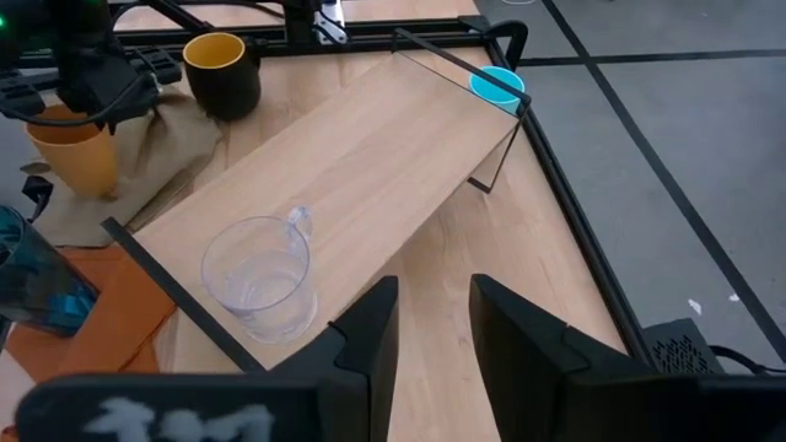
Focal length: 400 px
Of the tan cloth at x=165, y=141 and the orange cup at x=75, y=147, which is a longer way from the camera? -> the tan cloth
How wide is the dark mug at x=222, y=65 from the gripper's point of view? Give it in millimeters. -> 100 millimeters
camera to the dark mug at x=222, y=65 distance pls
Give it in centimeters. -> 56.5 centimeters
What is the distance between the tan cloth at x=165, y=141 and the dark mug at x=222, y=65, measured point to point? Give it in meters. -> 0.149 meters
